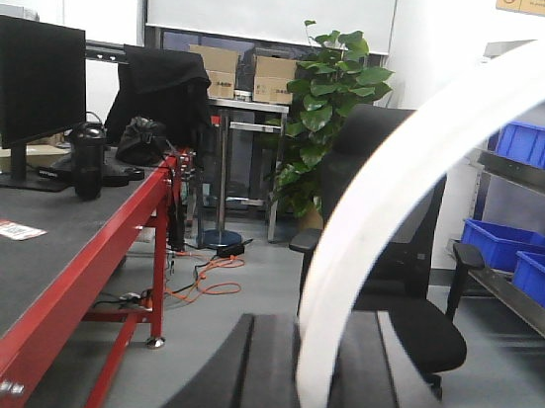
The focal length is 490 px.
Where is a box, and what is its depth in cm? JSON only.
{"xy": [273, 72], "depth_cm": 366.9}
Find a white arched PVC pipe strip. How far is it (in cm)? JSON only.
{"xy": [504, 87], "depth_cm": 8.0}
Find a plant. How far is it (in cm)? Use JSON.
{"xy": [334, 80], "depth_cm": 358.7}
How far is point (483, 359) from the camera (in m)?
2.284
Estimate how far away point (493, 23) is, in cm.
278.6
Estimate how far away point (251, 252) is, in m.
3.330
